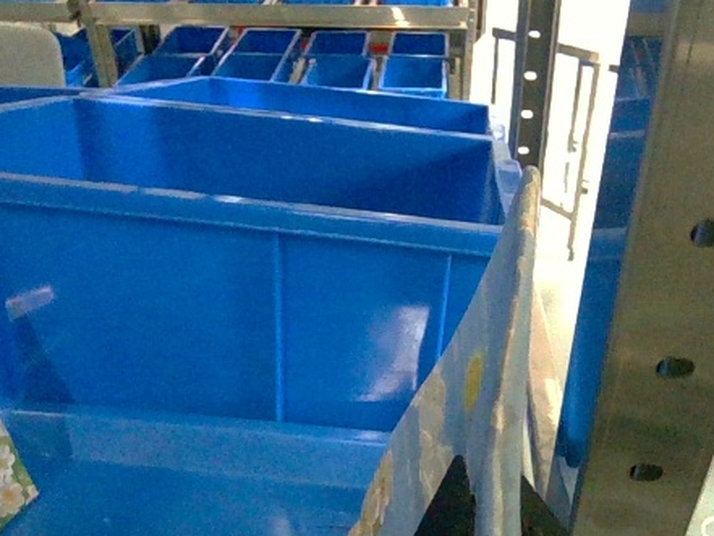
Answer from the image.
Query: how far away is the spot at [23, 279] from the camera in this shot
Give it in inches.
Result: 16.4 inches.
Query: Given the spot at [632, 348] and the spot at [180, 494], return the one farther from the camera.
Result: The spot at [180, 494].
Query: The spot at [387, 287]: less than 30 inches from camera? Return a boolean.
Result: True
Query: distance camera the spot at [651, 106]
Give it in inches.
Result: 6.8 inches.
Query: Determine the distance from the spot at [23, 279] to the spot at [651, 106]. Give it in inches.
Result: 14.8 inches.
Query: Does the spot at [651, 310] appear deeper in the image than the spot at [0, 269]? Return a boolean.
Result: False
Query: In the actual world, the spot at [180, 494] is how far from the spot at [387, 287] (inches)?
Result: 7.3 inches.
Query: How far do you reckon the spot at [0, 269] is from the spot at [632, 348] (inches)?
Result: 14.7 inches.
